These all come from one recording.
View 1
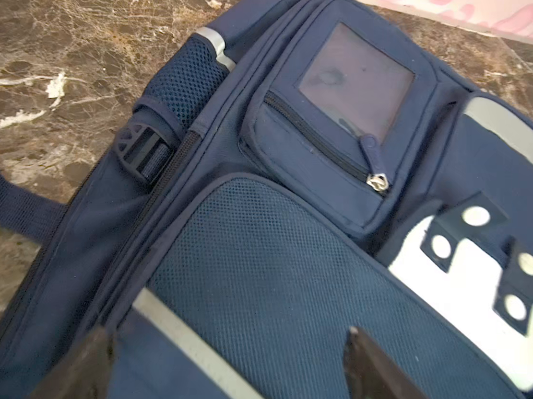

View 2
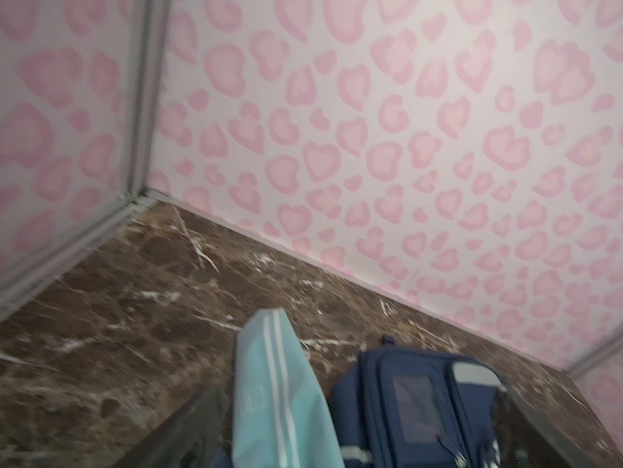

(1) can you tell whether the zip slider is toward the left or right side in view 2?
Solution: Right.
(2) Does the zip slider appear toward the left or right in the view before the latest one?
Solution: Right.
